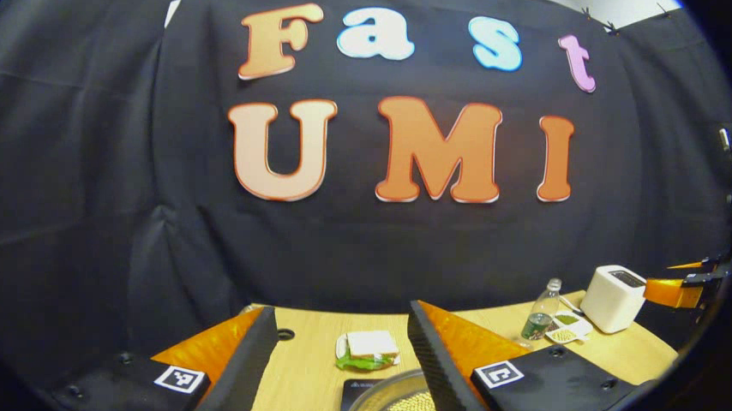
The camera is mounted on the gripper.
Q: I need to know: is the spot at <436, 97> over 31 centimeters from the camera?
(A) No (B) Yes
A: B
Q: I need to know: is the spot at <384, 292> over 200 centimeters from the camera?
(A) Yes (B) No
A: B
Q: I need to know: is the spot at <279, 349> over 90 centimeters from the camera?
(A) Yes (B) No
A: B
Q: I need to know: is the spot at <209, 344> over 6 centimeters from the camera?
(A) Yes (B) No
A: A
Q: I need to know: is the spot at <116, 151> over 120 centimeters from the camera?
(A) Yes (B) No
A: B
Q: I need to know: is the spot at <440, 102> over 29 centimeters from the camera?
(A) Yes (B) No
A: A
